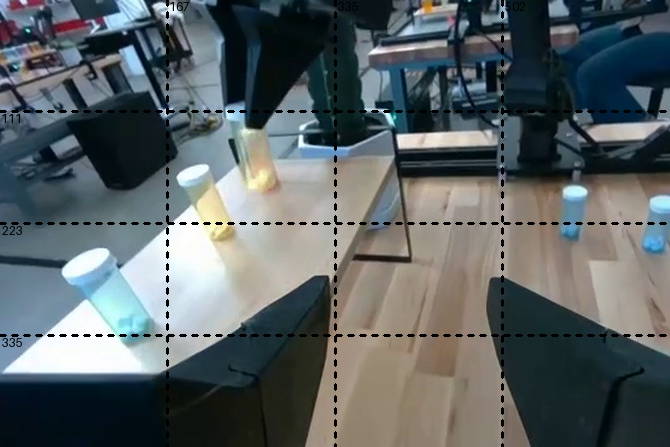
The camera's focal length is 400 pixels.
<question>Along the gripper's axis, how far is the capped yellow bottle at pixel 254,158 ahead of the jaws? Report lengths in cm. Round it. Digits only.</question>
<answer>30</answer>
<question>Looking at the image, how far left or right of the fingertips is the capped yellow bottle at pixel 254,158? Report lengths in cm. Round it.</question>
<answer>left by 13</answer>
